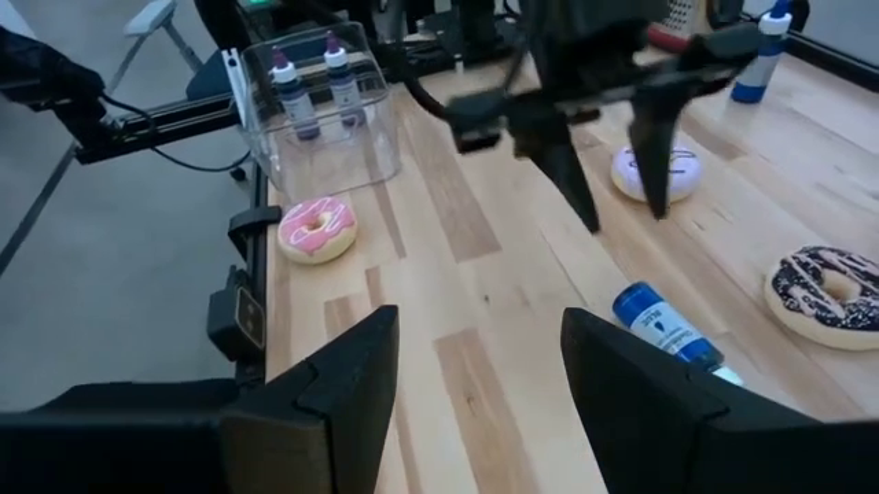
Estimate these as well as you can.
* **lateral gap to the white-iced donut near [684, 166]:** 23 cm to the right
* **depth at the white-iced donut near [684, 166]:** 43 cm
